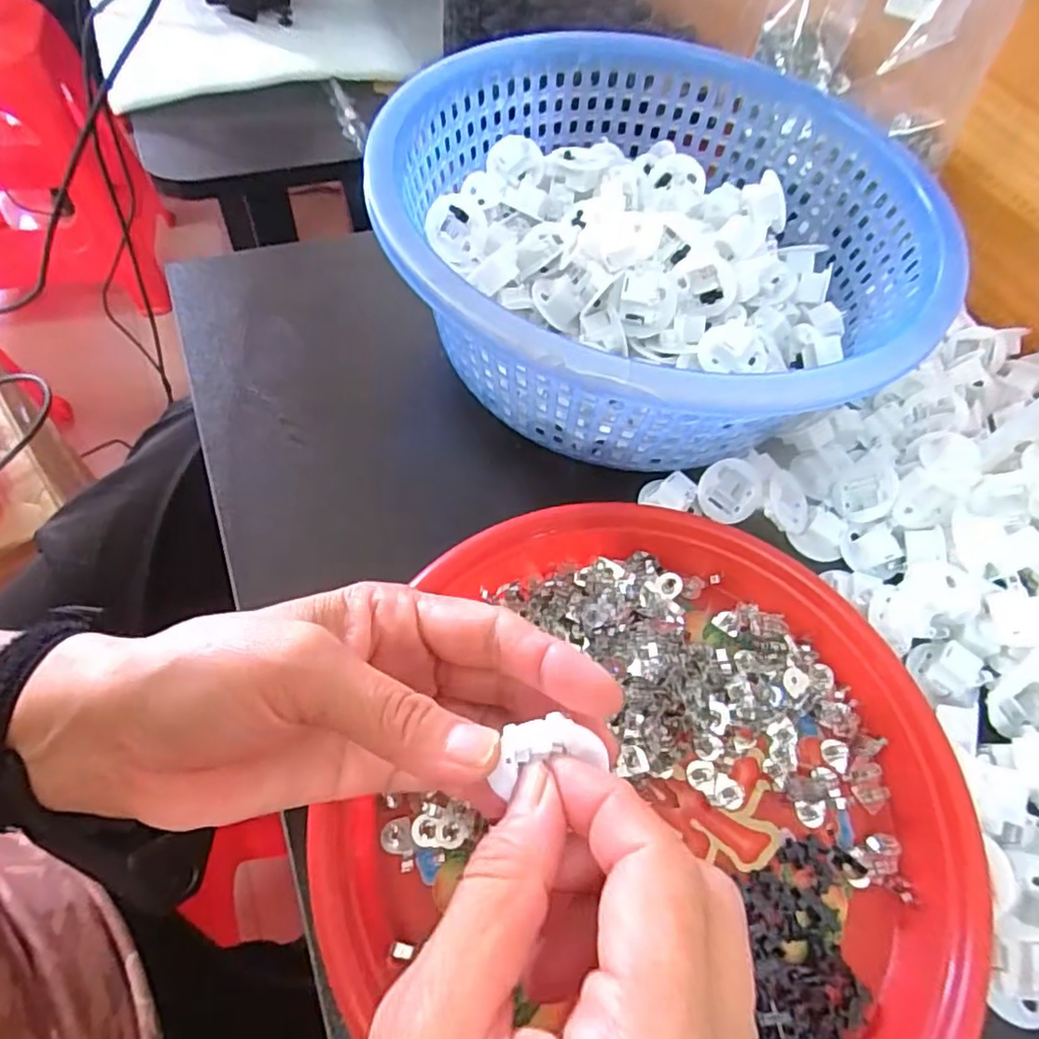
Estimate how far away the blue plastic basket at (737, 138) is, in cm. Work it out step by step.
Edges: (375, 236), (966, 236)
Real size ≈ 31.8 cm
Apparent size = 966 − 375 = 591 px
Focal length ≈ 640 px
Distance = focal length × real size / apparent size = 640 × 31.8 / 591 = 34.4 cm
